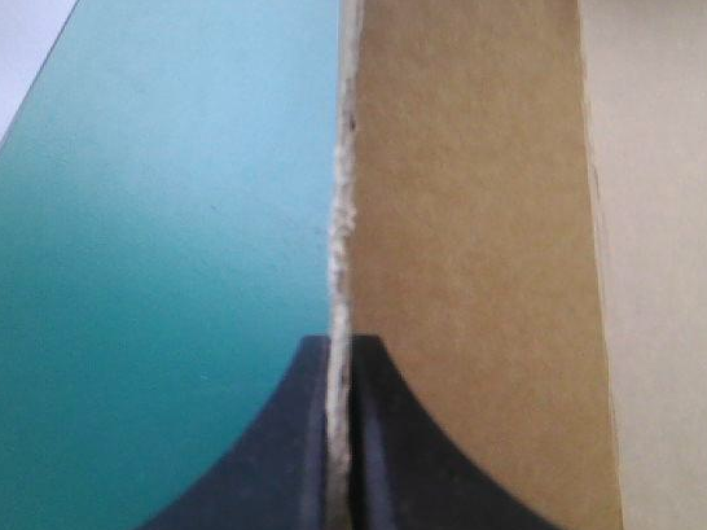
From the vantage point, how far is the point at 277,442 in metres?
0.083

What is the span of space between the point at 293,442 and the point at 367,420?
11 mm

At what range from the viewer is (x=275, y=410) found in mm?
90

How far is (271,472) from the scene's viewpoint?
0.076 meters

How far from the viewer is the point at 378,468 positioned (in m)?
0.078

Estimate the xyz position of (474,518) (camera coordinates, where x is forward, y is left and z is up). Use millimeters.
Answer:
(67, -12, -25)

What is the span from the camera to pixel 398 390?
0.096m

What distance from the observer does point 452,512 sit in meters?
0.068

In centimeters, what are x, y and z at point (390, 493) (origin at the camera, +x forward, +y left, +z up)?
(7.2, -0.4, -2.5)

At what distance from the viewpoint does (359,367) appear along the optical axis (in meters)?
0.103

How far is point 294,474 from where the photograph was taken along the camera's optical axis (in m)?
0.075

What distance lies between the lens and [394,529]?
0.065 metres

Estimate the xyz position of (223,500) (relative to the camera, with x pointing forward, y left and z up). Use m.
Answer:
(0.070, 0.014, -0.025)
